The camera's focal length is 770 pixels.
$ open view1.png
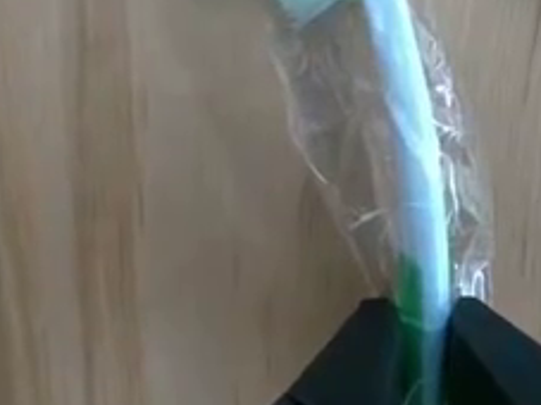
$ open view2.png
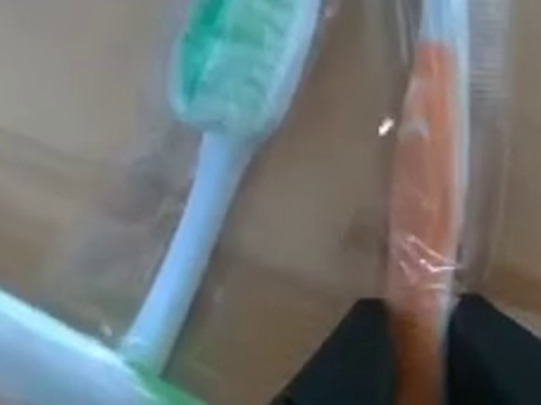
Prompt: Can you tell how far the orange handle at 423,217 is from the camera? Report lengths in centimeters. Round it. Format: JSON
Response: {"value_cm": 9}

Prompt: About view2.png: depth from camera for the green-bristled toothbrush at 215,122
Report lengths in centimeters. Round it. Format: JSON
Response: {"value_cm": 10}

